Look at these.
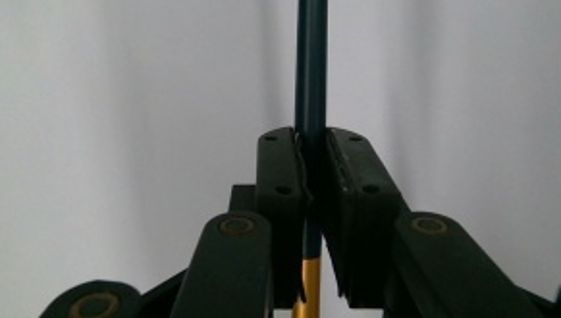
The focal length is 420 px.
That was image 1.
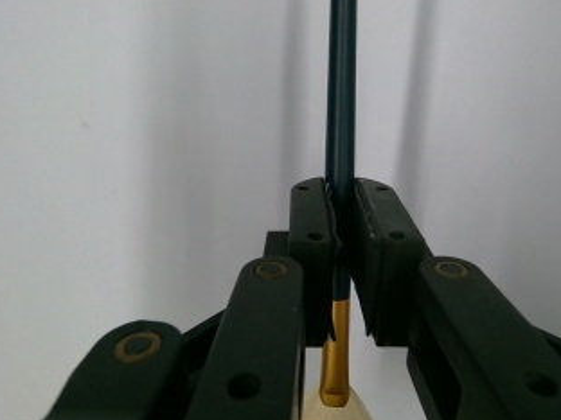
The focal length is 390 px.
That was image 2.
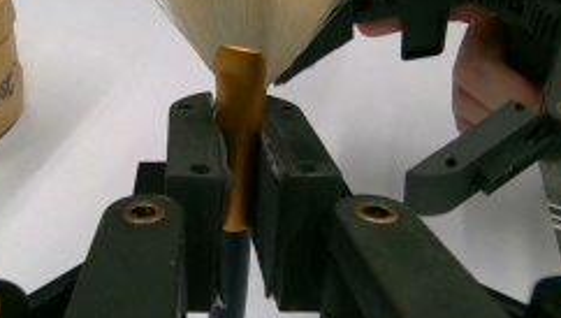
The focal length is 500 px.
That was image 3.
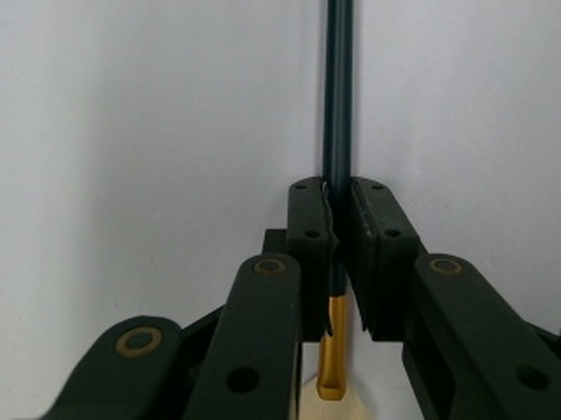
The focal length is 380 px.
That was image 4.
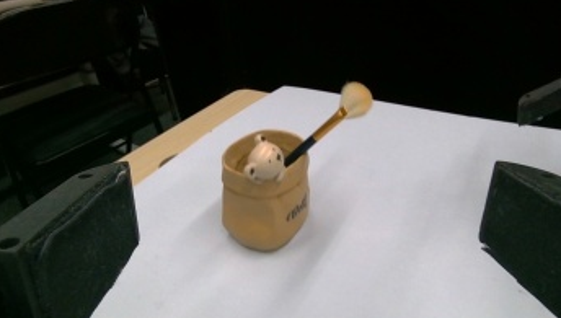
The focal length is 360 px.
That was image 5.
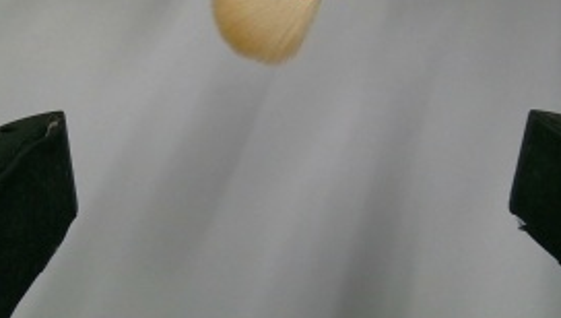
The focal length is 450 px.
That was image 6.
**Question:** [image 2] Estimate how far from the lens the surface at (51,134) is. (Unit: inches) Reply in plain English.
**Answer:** Roughly 6.9 inches from the viewpoint.

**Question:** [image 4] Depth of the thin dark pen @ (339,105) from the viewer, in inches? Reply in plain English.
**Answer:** It's about 3.8 inches away.

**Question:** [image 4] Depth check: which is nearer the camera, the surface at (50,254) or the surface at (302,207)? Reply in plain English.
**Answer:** That would be the surface at (302,207).

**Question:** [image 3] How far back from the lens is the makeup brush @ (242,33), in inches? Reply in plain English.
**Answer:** Estimated at 3.7 inches.

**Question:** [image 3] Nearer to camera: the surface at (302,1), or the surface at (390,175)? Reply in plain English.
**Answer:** It's the surface at (302,1).

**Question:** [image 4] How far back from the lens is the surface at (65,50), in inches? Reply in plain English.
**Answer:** The camera is 4.1 inches from the surface at (65,50).

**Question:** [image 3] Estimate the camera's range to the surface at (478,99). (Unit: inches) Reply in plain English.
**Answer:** 9.3 inches, roughly.

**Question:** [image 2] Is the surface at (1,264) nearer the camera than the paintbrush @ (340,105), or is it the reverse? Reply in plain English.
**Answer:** It looks like the paintbrush @ (340,105) is nearer.

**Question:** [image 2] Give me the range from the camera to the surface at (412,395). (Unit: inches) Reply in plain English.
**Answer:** 6.4 inches.

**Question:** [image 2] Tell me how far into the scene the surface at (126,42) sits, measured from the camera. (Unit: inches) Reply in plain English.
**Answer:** Approximately 6.4 inches.

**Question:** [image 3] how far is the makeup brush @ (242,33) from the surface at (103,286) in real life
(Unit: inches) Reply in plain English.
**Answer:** My estimate is 2.1 inches.

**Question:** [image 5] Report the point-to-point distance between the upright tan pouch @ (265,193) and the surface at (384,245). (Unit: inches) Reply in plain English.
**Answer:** Roughly 4.7 inches in a straight line.

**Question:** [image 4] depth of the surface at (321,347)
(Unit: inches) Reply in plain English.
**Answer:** Around 4.1 inches.

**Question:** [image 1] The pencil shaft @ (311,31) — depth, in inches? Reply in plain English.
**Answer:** It's roughly 3.4 inches from the lens.

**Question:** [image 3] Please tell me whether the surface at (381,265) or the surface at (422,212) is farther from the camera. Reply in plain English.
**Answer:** The surface at (422,212) is the more distant one.

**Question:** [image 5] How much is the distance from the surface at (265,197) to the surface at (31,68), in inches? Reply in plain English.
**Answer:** I get 35.3 inches.

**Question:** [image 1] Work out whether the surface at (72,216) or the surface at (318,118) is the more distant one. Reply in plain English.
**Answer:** The more distant is the surface at (72,216).

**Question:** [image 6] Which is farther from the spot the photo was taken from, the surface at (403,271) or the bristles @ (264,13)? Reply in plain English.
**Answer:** It's the surface at (403,271).

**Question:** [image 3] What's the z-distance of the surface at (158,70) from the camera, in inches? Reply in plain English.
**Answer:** Maybe 13.4 inches.

